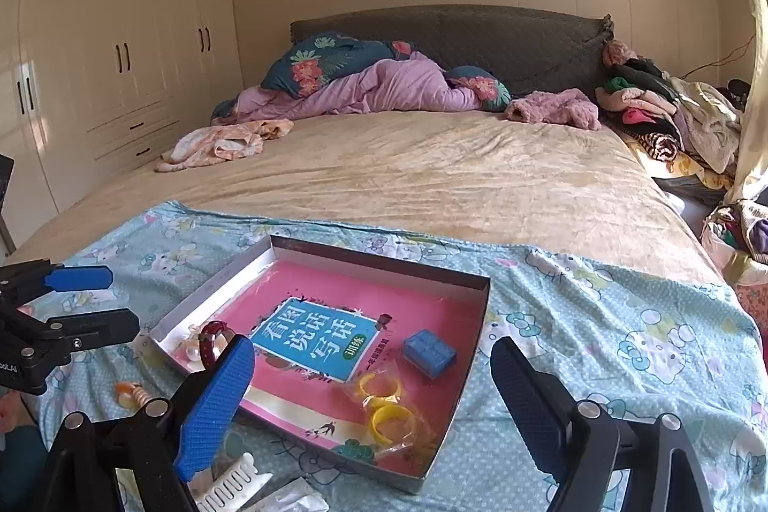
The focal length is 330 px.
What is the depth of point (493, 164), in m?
0.739
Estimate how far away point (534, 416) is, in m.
0.077
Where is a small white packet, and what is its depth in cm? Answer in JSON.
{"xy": [296, 504], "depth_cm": 17.2}
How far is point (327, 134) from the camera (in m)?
1.117
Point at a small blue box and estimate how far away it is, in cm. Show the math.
Location: (424, 349)
Edges: (417, 367), (438, 339)
Span in pixels = sqrt((438 - 417)^2 + (367 - 339)^2) = 35 px
Real span: about 3.1 cm
Distance from the camera = focal length * real span / span in pixels = 330 * 3.1 / 35 = 29.2 cm
